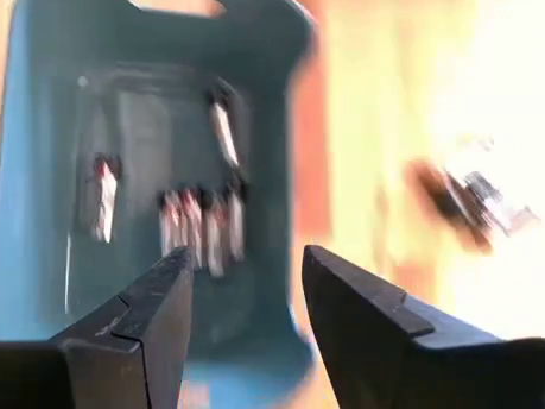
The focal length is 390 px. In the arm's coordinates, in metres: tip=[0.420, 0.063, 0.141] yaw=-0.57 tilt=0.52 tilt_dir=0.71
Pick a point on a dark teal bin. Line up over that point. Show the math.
Dark teal bin: pixel (44, 124)
Spot straight below the gripper: (196, 253)
Error right in the image ≈ -0.095 m
Error up in the image ≈ 0.077 m
Image right, in the arm's axes = (cos(yaw), sin(yaw)) = (cos(-0.57), sin(-0.57)) = (0.842, -0.540)
Image up, in the arm's axes = (-sin(yaw), cos(yaw)) = (0.540, 0.842)
Move = error right · image right + error up · image up = -0.095 · (0.842, -0.540) + 0.077 · (0.540, 0.842) = (-0.038, 0.116) m
New position = tip + move = (0.420, 0.063) + (-0.038, 0.116) = (0.382, 0.179) m
Length of the move = √((-0.038)² + 0.116²) = 0.122 m
Lined up before the move (within 0.02 m)? 0.122 ≥ 0.02, so no
